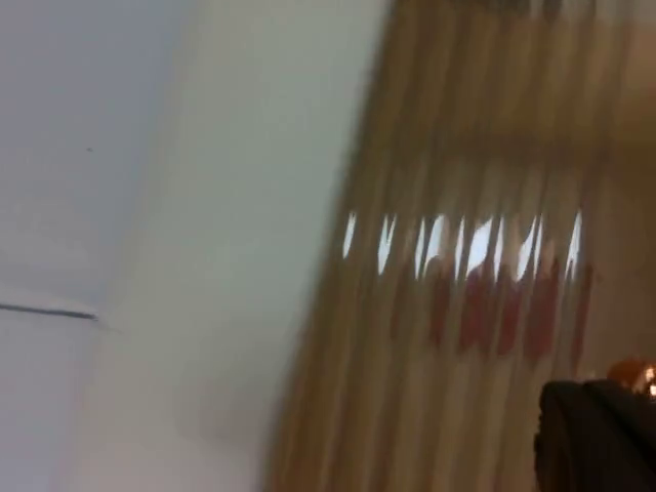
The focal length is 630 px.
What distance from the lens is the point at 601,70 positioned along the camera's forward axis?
0.351 metres

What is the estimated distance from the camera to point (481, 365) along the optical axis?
13.54 inches

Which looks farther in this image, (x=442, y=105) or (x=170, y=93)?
(x=170, y=93)

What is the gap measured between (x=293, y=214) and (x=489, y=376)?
16.2 centimetres

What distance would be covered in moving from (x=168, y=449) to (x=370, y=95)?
10.33 inches

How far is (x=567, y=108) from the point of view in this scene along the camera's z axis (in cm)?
35.5

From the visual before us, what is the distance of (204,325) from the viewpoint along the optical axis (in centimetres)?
41.3

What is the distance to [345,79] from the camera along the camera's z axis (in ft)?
1.395

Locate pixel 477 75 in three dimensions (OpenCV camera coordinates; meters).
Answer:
(0.087, -0.110, 0.381)

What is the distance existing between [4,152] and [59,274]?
0.089 meters

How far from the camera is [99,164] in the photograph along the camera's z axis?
1.429 feet

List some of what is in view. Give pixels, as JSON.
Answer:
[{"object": "ribbed lid", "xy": [461, 204]}]

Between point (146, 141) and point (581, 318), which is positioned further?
point (146, 141)

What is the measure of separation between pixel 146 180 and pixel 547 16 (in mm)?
298

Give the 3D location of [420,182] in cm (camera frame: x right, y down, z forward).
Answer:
(5.4, -4.5, 38.1)

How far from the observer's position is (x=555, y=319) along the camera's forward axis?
335 millimetres

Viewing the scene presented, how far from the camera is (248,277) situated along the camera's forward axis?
0.412 metres
